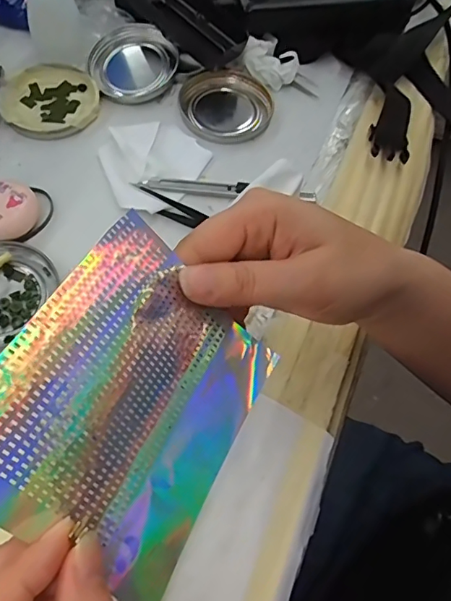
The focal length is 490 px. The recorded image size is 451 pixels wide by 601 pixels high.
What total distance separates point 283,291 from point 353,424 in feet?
1.159

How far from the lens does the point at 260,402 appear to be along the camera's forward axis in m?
0.307

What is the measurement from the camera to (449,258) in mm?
1588

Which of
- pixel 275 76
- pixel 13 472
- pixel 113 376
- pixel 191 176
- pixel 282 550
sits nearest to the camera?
pixel 13 472

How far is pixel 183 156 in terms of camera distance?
1.301 feet

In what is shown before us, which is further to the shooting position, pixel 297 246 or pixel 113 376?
pixel 297 246

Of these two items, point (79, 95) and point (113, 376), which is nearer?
point (113, 376)

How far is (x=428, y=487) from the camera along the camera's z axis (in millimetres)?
464

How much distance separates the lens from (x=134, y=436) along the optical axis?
0.639 ft

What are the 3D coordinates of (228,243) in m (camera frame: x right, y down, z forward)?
(0.001, -0.025, 0.223)

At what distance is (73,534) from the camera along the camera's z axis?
16.2cm

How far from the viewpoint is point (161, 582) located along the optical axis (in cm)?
18.8

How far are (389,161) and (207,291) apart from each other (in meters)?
0.247

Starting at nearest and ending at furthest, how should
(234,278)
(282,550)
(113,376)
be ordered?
(113,376)
(234,278)
(282,550)

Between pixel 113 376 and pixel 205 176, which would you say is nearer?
pixel 113 376

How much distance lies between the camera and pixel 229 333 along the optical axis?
0.236m

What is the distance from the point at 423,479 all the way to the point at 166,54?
1.487 feet

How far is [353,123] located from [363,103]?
2.9cm

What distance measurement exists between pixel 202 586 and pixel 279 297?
0.517 feet

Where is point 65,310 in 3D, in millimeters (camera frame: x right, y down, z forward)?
(-59, 4, 179)

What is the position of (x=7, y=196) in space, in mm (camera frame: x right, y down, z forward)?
(-151, -72, 334)

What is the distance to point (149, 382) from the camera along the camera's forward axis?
7.92 inches

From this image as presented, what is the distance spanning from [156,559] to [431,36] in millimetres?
509
